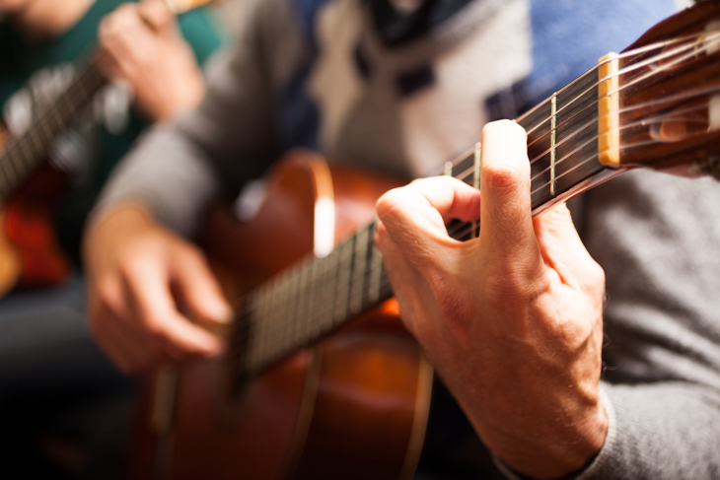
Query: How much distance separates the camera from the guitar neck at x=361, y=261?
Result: 17.6 inches
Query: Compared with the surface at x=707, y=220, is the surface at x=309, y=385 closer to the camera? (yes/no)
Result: No
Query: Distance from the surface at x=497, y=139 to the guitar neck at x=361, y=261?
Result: 6.3 inches
